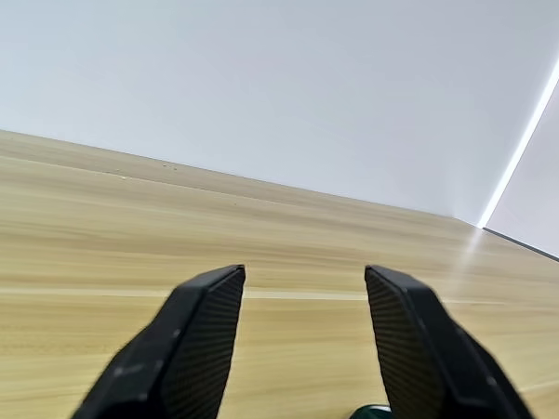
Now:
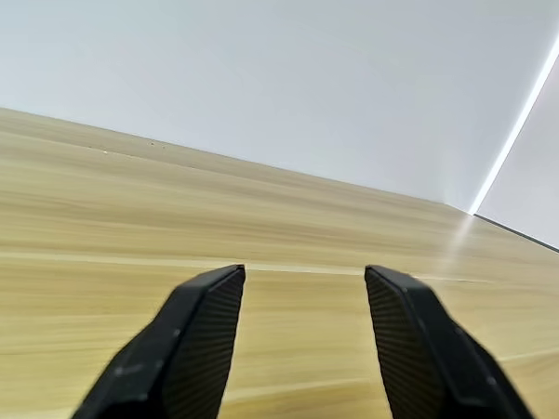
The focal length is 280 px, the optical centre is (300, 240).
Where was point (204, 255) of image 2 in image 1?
hidden
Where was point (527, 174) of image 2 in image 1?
[539, 185]
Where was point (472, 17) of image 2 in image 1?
[473, 33]
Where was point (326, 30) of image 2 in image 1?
[329, 53]
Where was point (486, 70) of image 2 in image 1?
[491, 83]
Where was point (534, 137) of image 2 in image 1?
[544, 147]
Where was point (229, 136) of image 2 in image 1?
[235, 157]
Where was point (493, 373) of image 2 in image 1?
on the gripper
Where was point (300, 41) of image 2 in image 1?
[303, 65]
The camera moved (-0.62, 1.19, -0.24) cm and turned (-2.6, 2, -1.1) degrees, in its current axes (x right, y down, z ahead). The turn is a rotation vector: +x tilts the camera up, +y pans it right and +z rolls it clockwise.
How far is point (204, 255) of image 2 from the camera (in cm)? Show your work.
Match in image 1: hidden, so can't triangulate
Depth ~ 24.2 cm
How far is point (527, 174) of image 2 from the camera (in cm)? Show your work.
Match in image 1: (539, 185)
Lens distortion: small
Corrected for the turn = (539, 185) rotated by (2.6, -2, 1.1) degrees = (526, 178)
Parallax in y = 178 - 174 = 4 px, too small to triangulate
Depth ~ 77.5 cm
